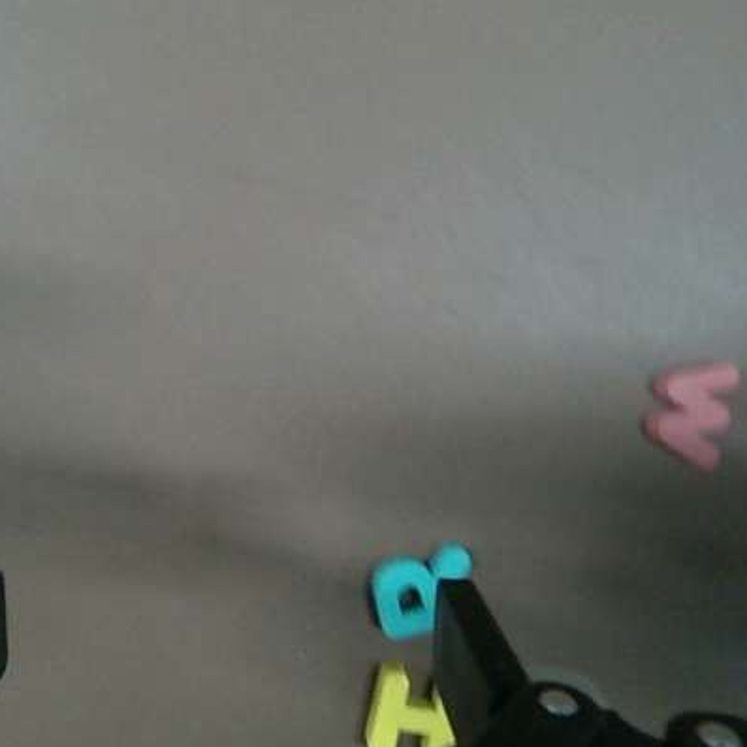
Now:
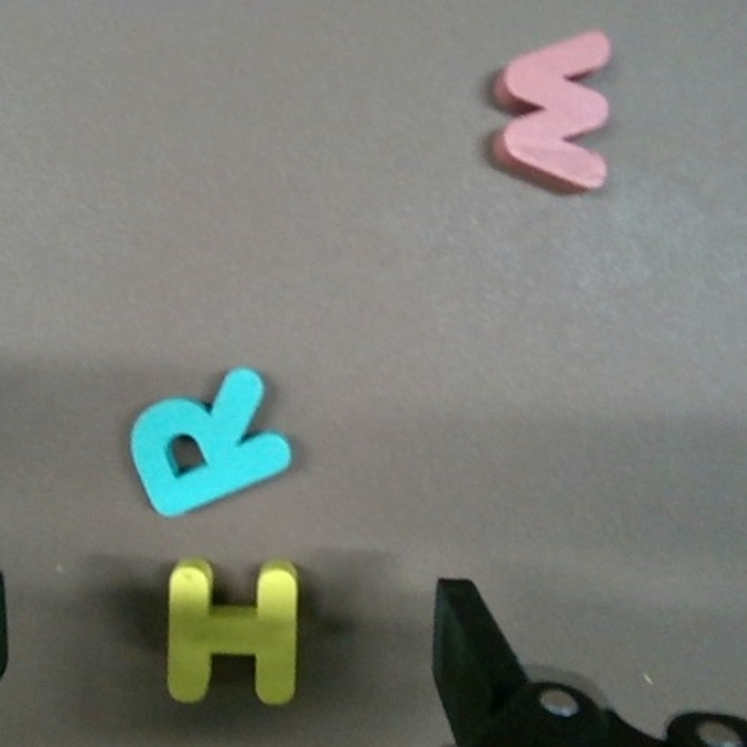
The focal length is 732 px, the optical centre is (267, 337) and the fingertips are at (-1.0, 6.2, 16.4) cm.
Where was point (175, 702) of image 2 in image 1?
out of view
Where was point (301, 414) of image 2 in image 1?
[489, 576]
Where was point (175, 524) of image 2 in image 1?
[397, 645]
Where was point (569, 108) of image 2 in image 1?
[703, 413]
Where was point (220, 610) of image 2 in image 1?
[412, 702]
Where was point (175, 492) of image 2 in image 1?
[401, 624]
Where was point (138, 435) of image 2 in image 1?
[382, 583]
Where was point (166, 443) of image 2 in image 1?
[398, 589]
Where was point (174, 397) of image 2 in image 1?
[403, 555]
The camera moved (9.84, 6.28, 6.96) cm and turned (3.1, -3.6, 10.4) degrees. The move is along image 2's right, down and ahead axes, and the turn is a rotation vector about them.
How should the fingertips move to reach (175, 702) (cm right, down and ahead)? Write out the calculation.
In image 1: out of view, so can't triangulate
Depth ≈ 17.4 cm
Right of the camera = (x − centre x) × depth / focal length = (175 − 267) × 17.4 / 732 = -2.2 cm
Down from the camera = (y − centre y) × depth / focal length = (702 − 337) × 17.4 / 732 = 8.7 cm
Offset = (right, down, depth) − fingertips = (-2.2, 8.7, 17.4) − (-1.0, 6.2, 16.4) = (-1.2, 2.5, 1.0) cm
Would the fingertips close on that exact spot? no
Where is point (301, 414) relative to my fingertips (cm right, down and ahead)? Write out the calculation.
In image 1: (489, 576)
Lens distortion: small
With the camera's turn undone = (489, 576) rotated by (-3.1, 3.6, -10.4) degrees = (590, 576)
Shift in x = 590 − 301 = 289 px
Pixels from centre = 590 − 267 = 323 px
Depth = (focal length × move right − pixels from centre × move ahead) / shift = (732 × 9.84 − 323 × 6.96) / 289 = (7202.88 − 2248.08) / 289 = 4954.8 / 289 = 17.1 cm
Right of the camera = (x − centre x) × depth / focal length = (301 − 267) × 17.1 / 732 = 0.8 cm
Down from the camera = (y − centre y) × depth / focal length = (414 − 337) × 17.1 / 732 = 1.8 cm
Offset = (right, down, depth) − fingertips = (0.8, 1.8, 17.1) − (-1.0, 6.2, 16.4) = (1.8, -4.4, 0.7) cm
Would the fingertips close on that exact spot? no
